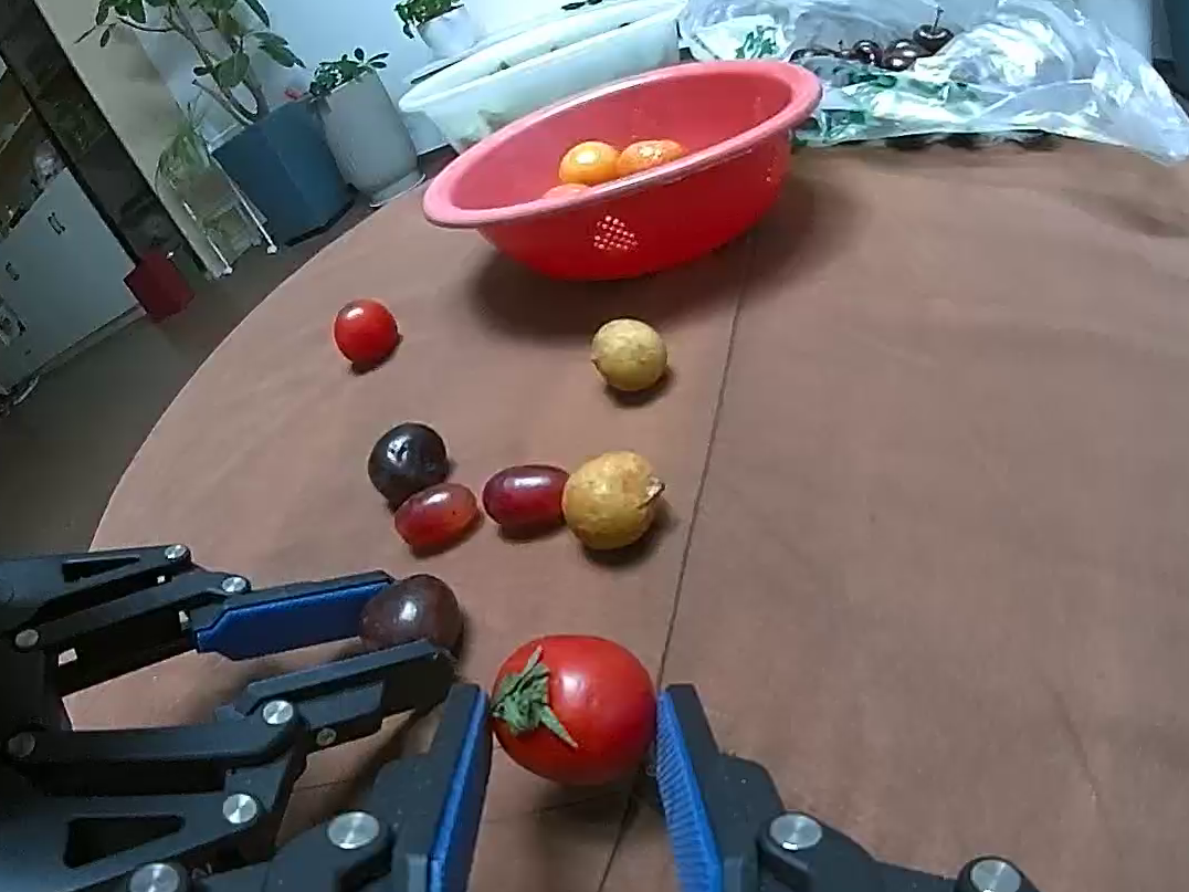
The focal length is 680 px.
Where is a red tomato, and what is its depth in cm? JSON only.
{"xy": [577, 685], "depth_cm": 11.1}
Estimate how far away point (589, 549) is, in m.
0.19
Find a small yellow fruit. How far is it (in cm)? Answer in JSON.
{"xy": [608, 501], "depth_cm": 17.6}
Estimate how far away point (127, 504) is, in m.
0.35
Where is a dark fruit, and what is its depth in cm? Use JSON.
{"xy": [411, 457], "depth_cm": 22.5}
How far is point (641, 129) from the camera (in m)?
0.35
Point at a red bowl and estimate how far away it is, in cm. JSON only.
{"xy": [730, 112], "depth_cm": 31.0}
